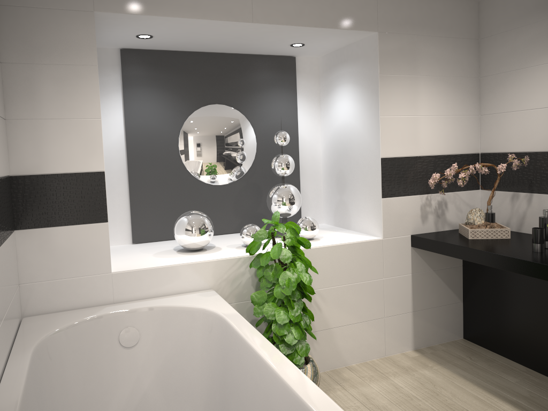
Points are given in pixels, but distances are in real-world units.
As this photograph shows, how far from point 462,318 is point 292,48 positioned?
7.94ft

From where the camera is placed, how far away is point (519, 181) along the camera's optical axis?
10.8 feet

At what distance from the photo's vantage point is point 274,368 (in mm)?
1739

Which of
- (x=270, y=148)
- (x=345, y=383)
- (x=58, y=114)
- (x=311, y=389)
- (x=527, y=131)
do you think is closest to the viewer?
(x=311, y=389)

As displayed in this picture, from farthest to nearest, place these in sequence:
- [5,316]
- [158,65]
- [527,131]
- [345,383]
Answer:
[158,65] → [527,131] → [345,383] → [5,316]

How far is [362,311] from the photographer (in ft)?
10.7

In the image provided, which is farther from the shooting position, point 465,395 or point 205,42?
point 205,42

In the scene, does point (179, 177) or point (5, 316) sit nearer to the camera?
point (5, 316)

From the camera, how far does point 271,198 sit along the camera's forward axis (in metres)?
3.45

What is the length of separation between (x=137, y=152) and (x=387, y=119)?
1.78 meters

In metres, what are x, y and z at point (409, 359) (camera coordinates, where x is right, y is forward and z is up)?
(0.94, 3.29, -1.18)

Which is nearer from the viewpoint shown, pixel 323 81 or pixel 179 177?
pixel 179 177

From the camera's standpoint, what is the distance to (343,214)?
3754 millimetres

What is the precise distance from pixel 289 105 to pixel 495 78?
1532mm

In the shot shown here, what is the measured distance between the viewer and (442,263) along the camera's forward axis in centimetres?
350

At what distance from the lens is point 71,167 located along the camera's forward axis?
98.3 inches

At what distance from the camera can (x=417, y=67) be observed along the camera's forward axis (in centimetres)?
332

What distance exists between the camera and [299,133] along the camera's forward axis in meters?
3.93

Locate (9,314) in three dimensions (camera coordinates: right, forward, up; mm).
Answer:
(-1153, 2071, -544)

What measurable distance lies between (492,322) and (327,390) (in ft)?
4.34

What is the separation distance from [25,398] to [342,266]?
6.63 feet

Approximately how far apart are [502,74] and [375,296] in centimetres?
180

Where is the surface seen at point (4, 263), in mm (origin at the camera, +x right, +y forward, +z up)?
(-1146, 2014, -313)
